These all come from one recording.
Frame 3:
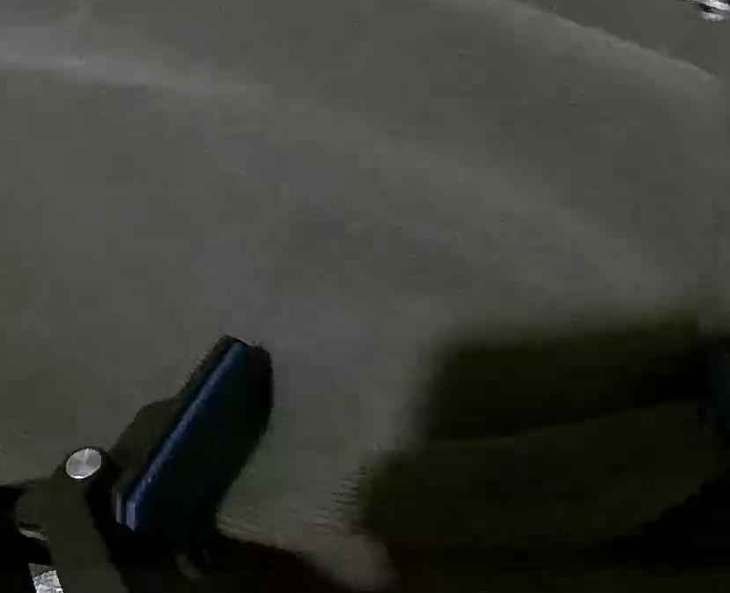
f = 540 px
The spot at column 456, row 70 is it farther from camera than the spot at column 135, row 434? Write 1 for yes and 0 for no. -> 1
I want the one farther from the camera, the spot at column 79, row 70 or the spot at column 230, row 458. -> I think the spot at column 79, row 70.
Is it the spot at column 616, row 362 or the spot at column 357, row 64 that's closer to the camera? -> The closer one is the spot at column 616, row 362.
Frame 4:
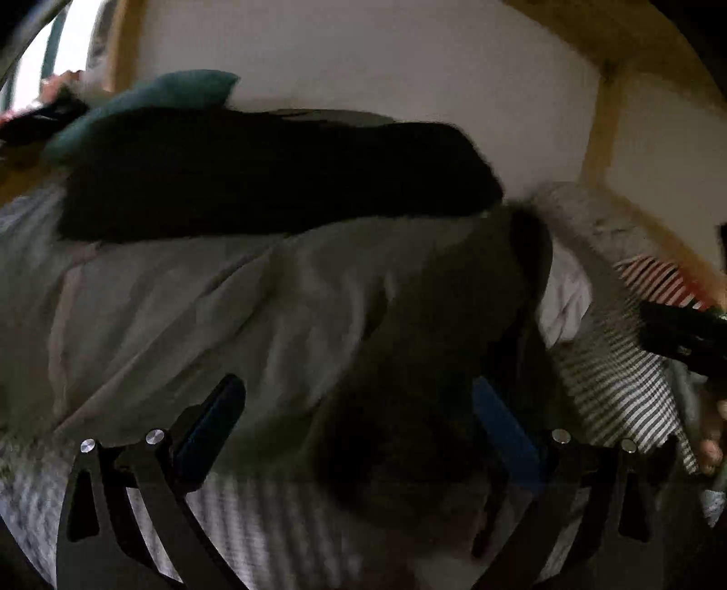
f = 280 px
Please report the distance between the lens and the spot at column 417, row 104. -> Roughly 0.822m.
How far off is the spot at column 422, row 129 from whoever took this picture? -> I'd say 0.434m.
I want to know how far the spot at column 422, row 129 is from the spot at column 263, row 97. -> ~0.644m
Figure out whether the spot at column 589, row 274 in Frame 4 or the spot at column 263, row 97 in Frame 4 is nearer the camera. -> It looks like the spot at column 589, row 274 in Frame 4 is nearer.
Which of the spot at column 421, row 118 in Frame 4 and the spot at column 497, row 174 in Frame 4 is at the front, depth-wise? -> It looks like the spot at column 421, row 118 in Frame 4 is nearer.
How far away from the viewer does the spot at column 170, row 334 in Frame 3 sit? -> 0.118m from the camera.
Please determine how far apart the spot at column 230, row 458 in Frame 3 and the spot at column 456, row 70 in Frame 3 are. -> Roughly 0.098m.
